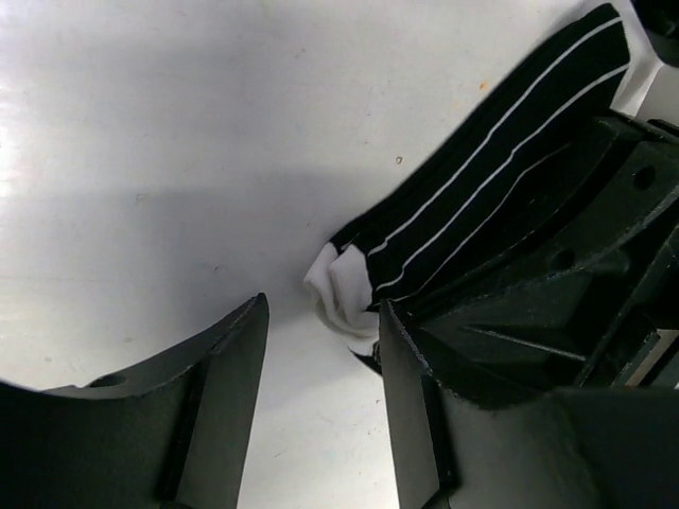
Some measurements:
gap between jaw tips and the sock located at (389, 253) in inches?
That's about 1.3 inches.
